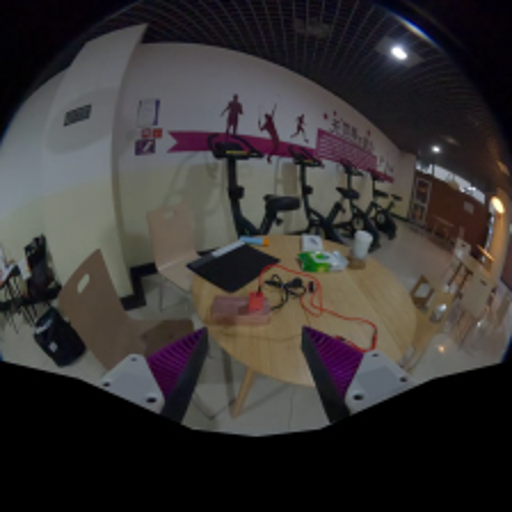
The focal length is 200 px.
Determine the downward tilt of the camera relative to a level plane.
approx. 28 degrees
